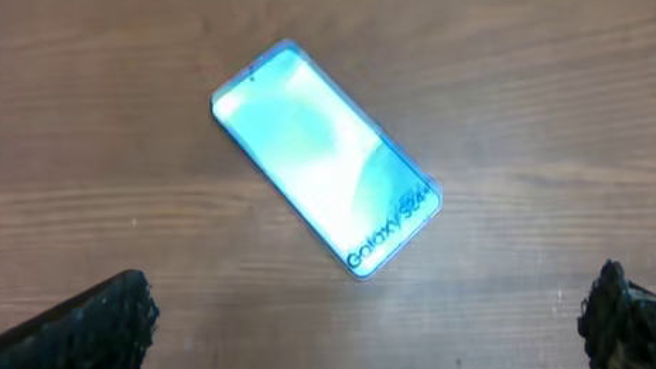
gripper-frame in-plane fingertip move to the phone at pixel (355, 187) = left: 0.5in, then down: 3.4in
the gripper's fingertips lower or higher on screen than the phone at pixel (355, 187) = lower
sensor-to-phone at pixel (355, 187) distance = 11.6in
